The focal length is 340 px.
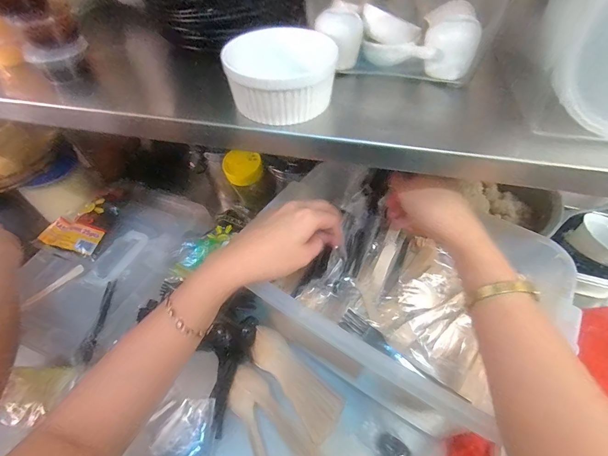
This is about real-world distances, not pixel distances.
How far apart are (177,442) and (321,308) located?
241mm

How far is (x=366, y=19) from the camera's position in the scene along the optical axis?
329 mm

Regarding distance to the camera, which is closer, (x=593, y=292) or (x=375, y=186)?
(x=375, y=186)

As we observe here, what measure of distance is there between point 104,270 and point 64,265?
69 mm

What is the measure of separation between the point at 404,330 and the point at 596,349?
257mm

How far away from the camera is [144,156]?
64.5 centimetres

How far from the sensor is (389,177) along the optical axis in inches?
15.29

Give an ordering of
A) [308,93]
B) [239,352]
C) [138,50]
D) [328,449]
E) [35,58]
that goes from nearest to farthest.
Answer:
[308,93]
[35,58]
[328,449]
[239,352]
[138,50]

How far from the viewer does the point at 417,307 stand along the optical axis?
0.39 meters

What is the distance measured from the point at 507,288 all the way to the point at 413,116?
0.20 m

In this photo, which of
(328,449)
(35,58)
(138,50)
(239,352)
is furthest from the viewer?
(138,50)

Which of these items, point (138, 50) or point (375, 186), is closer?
point (375, 186)

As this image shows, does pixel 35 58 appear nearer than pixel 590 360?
Yes

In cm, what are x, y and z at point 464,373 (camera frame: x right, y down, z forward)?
(16.9, 15.3, 35.7)

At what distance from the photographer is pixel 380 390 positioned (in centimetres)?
46.2

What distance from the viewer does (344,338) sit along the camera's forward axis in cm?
42.8

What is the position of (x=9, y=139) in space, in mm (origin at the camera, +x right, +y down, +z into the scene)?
(-442, -132, 508)

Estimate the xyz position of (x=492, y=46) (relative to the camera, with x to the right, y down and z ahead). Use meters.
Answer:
(0.178, -0.171, 0.320)

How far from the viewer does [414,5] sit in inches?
13.95

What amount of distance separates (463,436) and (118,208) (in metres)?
0.65

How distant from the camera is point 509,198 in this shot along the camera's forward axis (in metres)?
0.56

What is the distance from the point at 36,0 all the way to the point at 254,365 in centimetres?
46.6

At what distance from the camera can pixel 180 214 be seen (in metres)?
0.67
